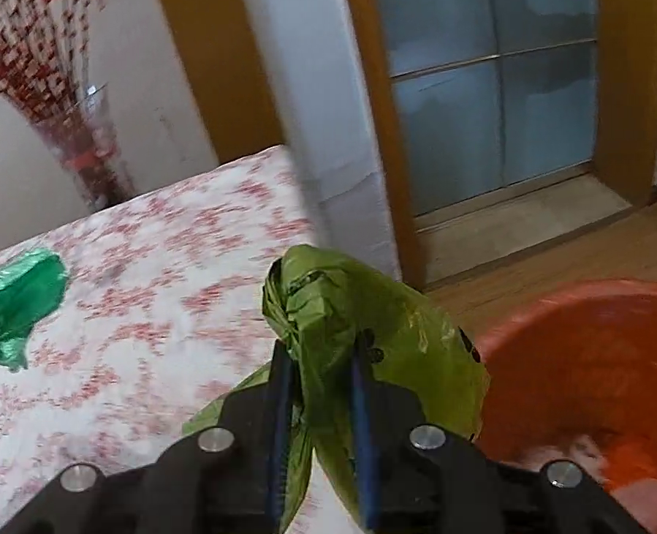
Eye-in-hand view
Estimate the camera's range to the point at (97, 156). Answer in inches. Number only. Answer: 23.6
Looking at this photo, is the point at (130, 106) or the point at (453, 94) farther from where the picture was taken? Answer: point at (453, 94)
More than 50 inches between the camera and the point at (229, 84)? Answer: No.
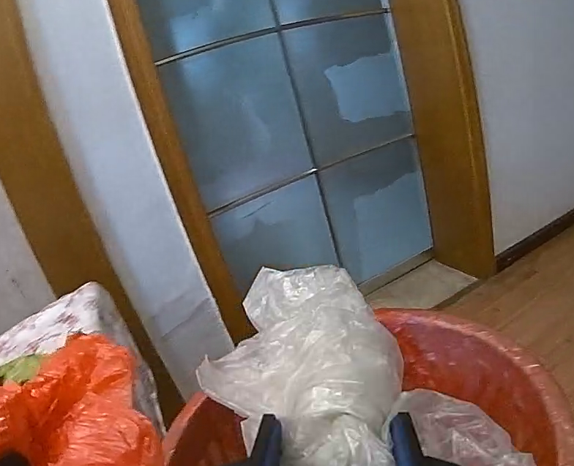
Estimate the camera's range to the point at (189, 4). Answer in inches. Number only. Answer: 49.2
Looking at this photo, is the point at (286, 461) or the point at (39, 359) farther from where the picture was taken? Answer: point at (39, 359)
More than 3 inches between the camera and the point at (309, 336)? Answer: Yes.
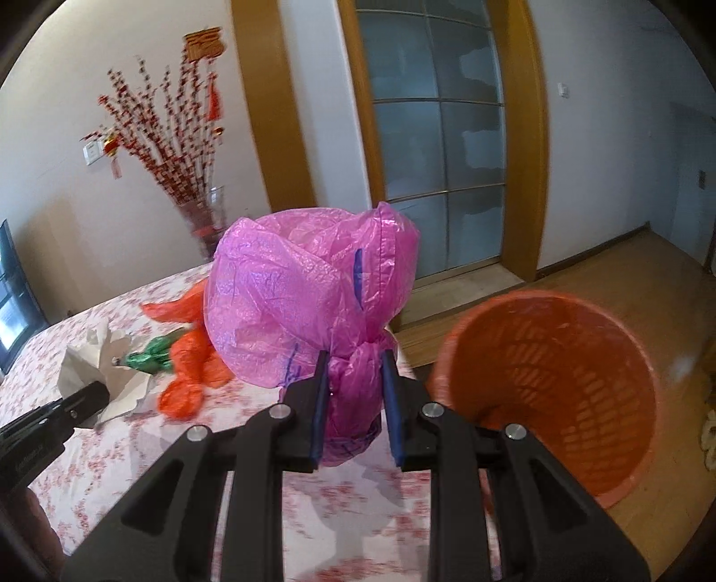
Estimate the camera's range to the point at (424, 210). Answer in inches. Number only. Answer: 55.5
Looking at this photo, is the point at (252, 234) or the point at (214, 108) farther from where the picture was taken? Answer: point at (214, 108)
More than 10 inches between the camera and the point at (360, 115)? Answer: Yes.
